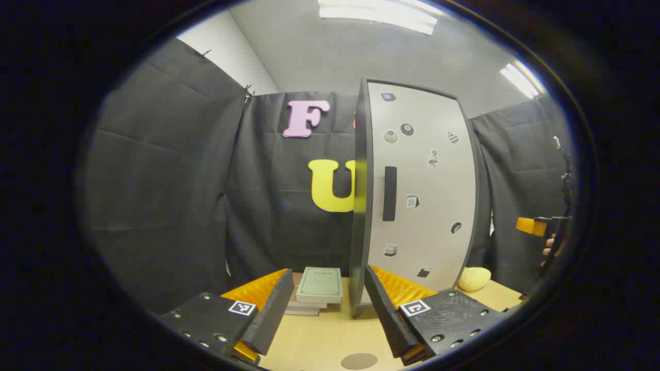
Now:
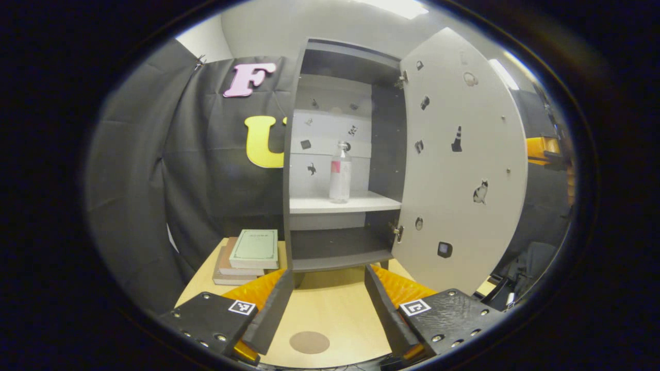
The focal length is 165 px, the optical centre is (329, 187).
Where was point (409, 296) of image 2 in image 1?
on the gripper
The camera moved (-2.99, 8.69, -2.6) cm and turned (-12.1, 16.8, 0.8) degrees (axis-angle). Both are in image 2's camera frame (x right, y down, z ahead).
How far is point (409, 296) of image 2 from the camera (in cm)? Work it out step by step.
Same point in image 1: it moves with the camera, so can't triangulate
Estimated depth: about 8.0 cm
